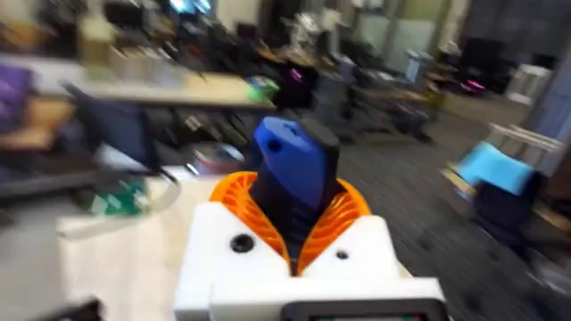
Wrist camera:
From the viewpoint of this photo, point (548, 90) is 3.31 metres away.
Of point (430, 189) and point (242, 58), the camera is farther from point (242, 58).
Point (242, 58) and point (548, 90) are 4.14 metres apart.
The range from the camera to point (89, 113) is 1.38 metres.
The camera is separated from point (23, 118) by 1.28 metres.
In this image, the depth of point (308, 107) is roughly 5.12 metres.
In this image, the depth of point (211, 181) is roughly 0.94 metres.
